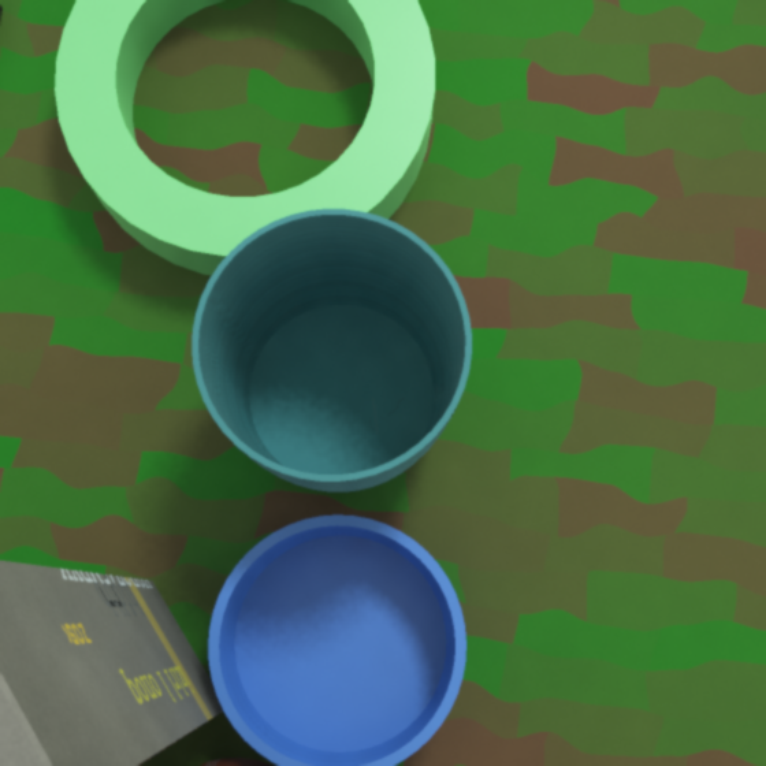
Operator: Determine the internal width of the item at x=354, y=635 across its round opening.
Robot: 6.2 cm
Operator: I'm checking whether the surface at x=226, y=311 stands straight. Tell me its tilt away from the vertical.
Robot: 2°
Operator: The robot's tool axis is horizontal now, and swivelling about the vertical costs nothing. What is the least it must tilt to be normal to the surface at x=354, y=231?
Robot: 1°
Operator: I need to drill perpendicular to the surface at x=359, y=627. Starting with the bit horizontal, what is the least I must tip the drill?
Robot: 90°
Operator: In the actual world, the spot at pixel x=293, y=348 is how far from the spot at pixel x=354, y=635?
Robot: 8.6 cm
